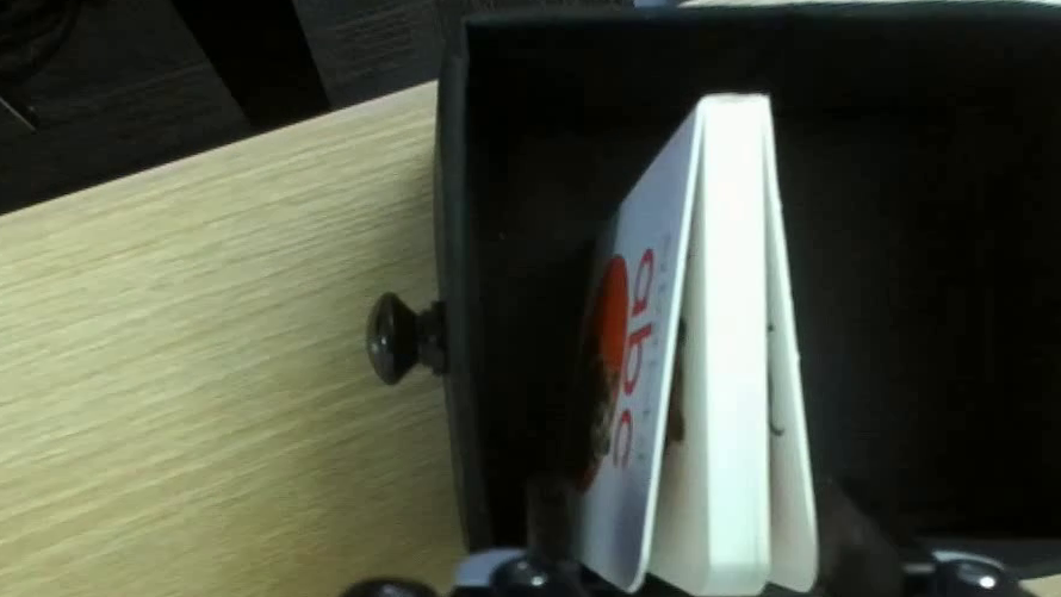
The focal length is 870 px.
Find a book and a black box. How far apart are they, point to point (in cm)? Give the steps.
Book: at (692, 508), depth ≈ 15.9 cm
Black box: at (967, 210), depth ≈ 26.8 cm
Difference across the image ≈ 13.1 cm
Depth difference = 26.8 − 15.9 = 10.9 cm
Straight-line distance = √(difference across the image² + depth difference²) = √(13.1² + 10.9²) = 17.0 cm
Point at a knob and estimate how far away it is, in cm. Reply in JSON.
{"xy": [405, 335], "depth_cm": 22.4}
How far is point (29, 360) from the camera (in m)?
0.25
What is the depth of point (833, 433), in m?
0.27
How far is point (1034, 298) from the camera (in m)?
0.25
